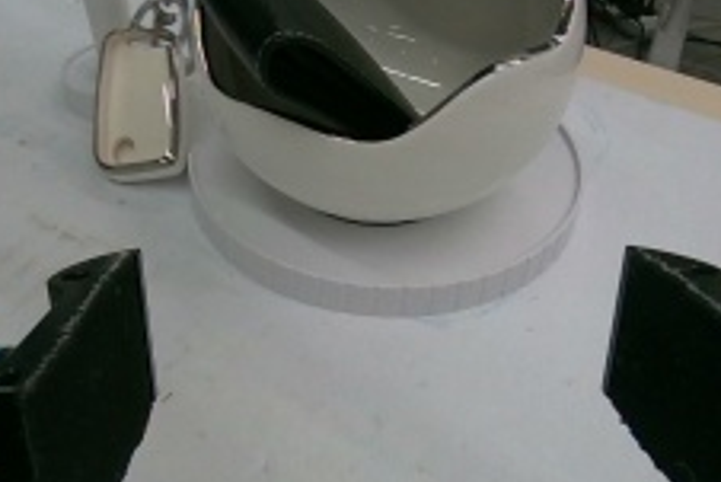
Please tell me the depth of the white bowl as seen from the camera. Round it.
~28 cm

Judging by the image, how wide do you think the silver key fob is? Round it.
~4 cm

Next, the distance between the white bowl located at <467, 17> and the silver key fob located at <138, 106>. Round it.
~15 cm

